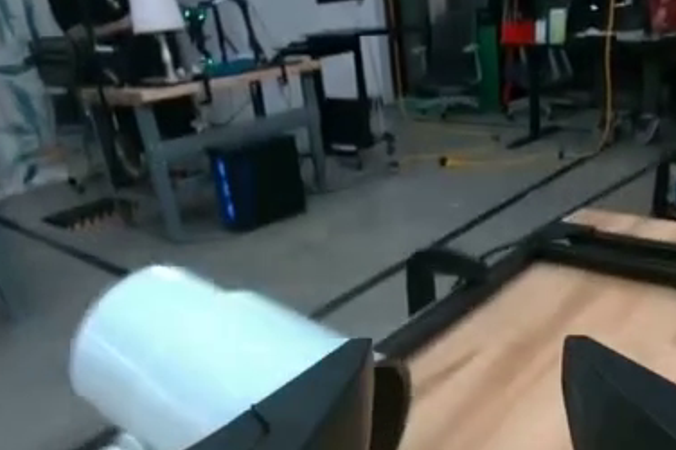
Does the white cylinder at (x=200, y=364) appear on the left or right relative to the tool tip?
Answer:
left
How far does the hand have to reach forward to get level with the white cylinder at (x=200, y=364)? Use cm. Round it.
Answer:
14
